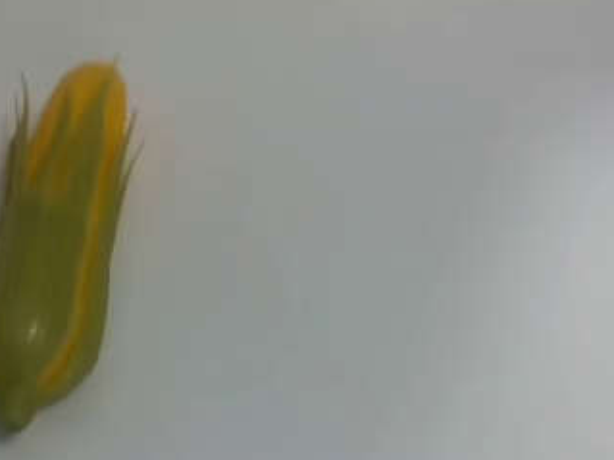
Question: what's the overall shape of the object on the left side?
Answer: It's long and roughly cylindrical, with a rounded top and a narrower bottom end.

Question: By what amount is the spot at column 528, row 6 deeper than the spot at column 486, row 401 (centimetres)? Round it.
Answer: 18

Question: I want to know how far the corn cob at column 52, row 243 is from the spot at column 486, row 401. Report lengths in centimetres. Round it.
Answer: 19

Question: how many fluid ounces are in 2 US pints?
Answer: There are 32 US fluid ounces in 2 US pints.

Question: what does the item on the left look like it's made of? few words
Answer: Smooth plastic, by the look

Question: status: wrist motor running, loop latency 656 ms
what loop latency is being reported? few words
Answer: 656 ms

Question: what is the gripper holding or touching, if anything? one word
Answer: Nothing

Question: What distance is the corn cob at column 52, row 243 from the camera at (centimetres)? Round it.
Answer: 46

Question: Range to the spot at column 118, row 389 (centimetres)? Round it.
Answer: 47

